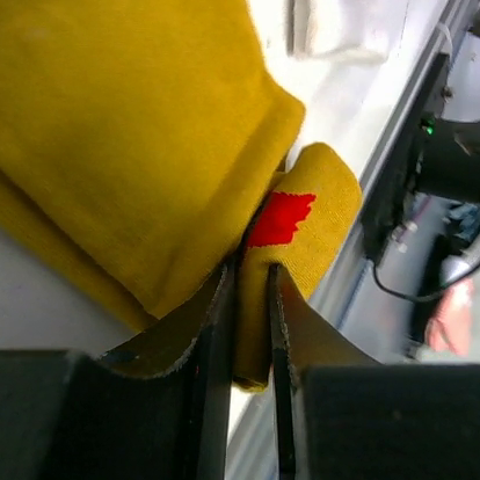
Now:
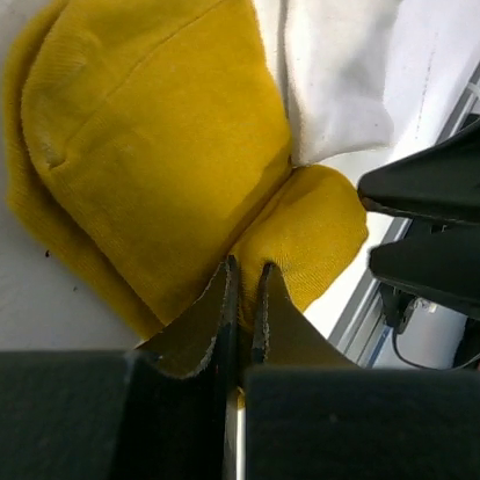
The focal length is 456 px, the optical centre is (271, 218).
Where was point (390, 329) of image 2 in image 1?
[370, 263]
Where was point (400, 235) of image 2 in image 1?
[379, 168]
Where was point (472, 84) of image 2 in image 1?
[441, 23]
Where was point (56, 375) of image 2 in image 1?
on the gripper
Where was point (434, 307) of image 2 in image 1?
[402, 248]
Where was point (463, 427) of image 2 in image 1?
on the gripper
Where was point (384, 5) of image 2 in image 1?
out of view
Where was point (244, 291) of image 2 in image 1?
on the gripper
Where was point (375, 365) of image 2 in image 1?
on the gripper
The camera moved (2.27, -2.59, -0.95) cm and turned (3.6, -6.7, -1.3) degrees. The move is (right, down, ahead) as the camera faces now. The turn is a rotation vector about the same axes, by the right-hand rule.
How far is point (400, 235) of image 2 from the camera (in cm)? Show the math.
In image 1: (379, 168)
Lens distortion: small
With the camera's turn undone = (379, 168) rotated by (-3.6, 6.7, 1.3) degrees = (437, 199)
Parallax in x = 437 - 400 = 37 px
Pixels from centre = 437 - 271 = 166 px
Depth = (focal length * move right - pixels from centre * move ahead) / parallax = (456 * 2.27 - 166 * (-0.95)) / 37 = (1035.12 - (-157.7)) / 37 = 1192.82 / 37 = 32.2 cm
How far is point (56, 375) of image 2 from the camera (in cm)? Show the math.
In image 1: it moves with the camera, so can't triangulate
Estimated depth ~ 3.3 cm
